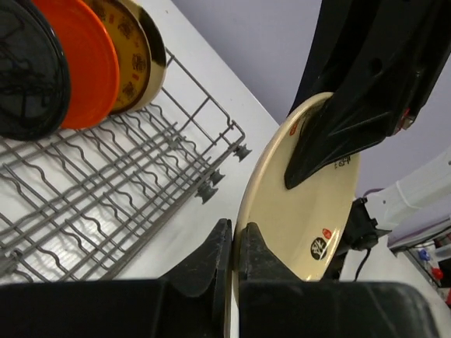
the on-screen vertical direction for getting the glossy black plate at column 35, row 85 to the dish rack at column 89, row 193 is down
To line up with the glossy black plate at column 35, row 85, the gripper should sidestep left.
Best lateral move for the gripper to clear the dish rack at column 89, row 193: right.
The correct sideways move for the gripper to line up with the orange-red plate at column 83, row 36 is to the left.
